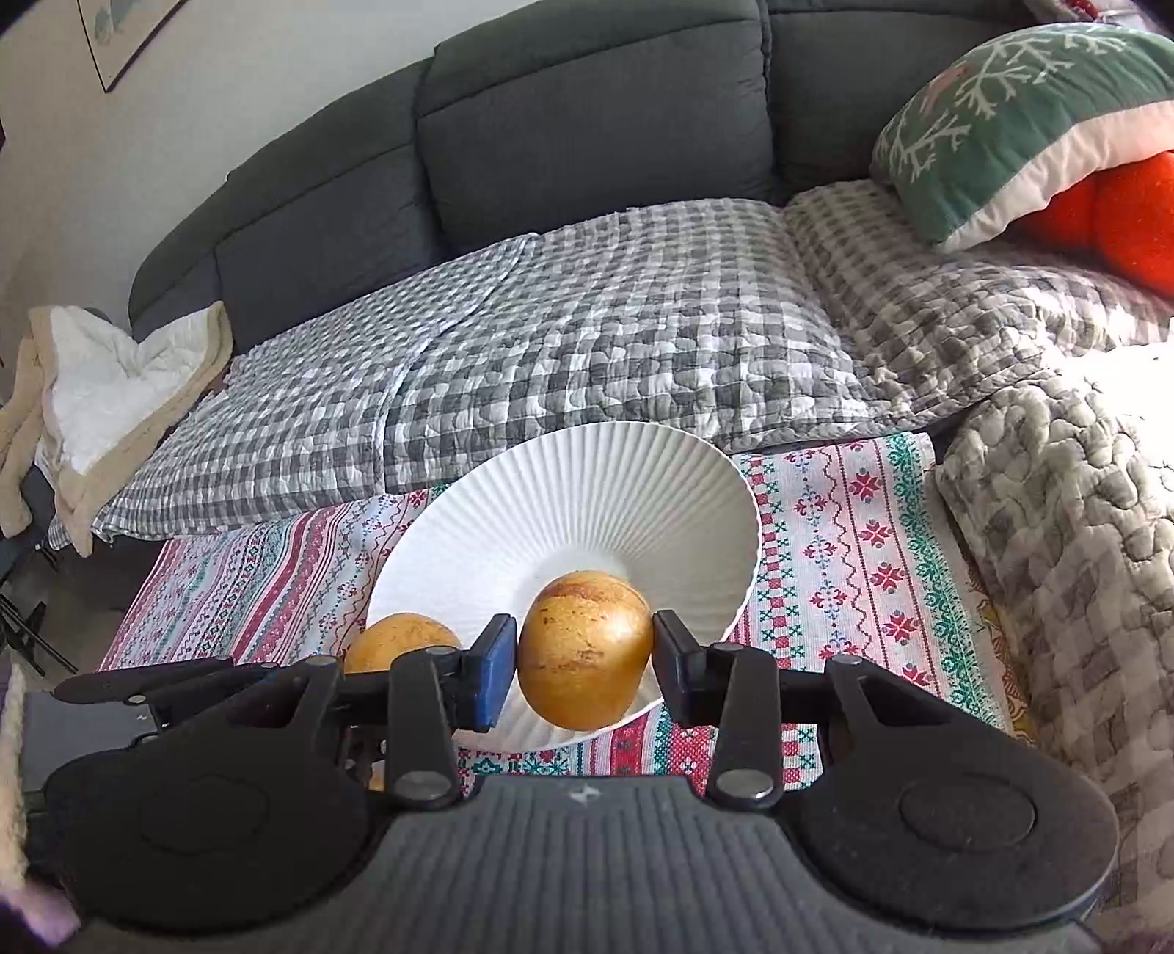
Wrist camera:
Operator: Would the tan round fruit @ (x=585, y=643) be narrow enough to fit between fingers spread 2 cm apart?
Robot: no
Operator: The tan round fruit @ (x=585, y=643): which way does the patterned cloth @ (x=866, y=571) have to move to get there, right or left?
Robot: left
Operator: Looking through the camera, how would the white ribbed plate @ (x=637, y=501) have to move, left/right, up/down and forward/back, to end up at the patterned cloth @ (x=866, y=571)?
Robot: right 10.7 cm, down 3.4 cm, back 6.5 cm
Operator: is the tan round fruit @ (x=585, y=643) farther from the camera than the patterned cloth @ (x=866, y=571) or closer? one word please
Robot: closer
